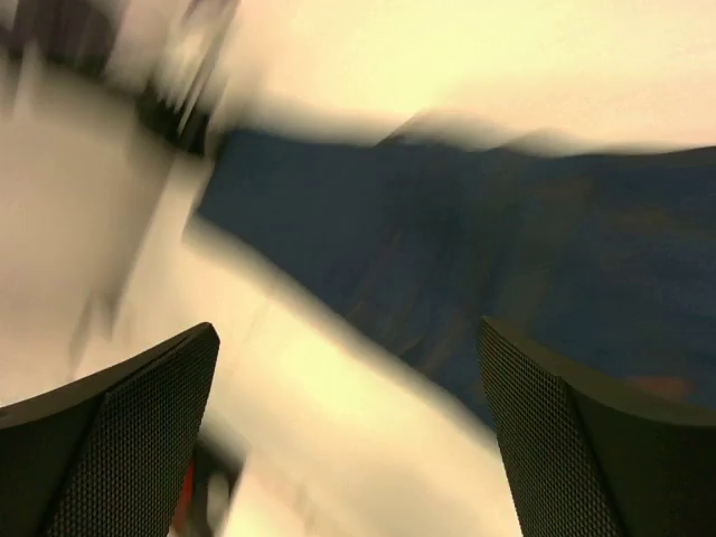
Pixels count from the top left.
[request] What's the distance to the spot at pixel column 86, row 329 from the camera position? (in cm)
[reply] approx. 62.9 centimeters
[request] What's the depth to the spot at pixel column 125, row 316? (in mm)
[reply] approx. 580 millimeters
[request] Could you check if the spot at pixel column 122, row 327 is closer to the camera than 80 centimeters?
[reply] yes
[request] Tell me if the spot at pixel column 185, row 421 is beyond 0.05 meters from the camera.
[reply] yes
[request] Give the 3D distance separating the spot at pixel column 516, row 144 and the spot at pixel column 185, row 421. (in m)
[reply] approx. 0.306 meters
